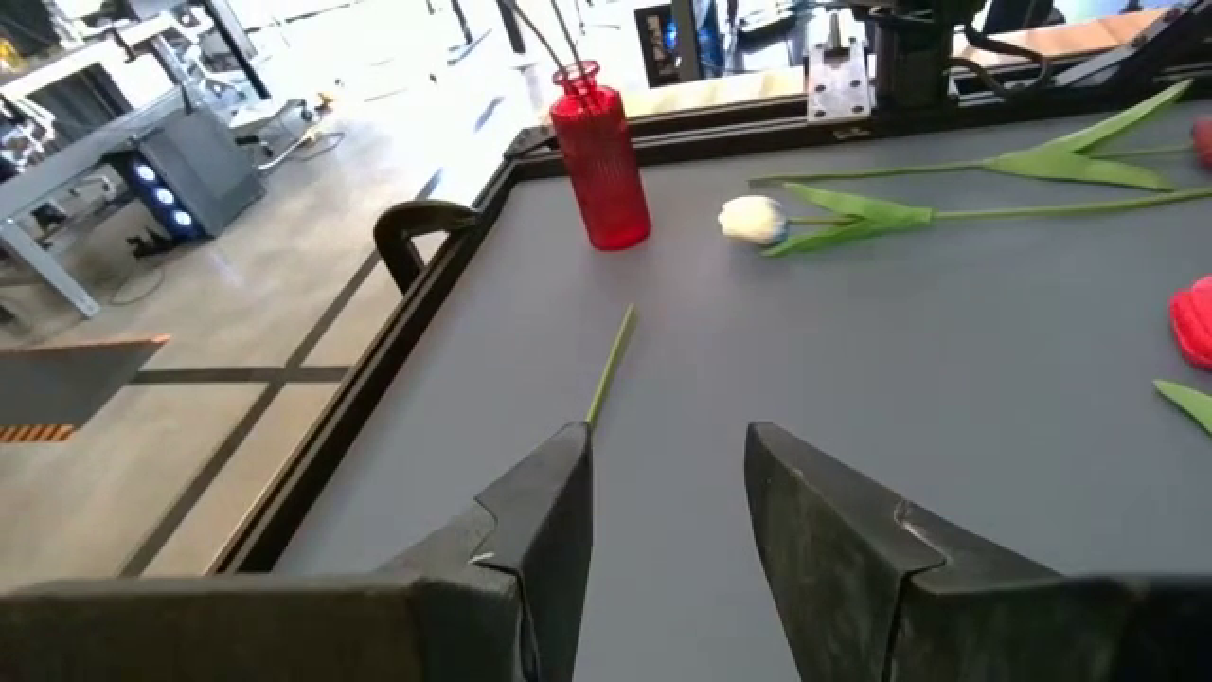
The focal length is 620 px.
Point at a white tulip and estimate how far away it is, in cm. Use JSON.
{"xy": [750, 216], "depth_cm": 42.8}
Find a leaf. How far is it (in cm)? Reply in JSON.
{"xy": [1050, 163], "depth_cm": 41.7}
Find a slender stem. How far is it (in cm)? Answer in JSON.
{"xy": [629, 315], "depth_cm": 42.1}
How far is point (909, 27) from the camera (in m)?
0.451
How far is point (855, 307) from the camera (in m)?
0.375
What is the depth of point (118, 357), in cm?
230.1
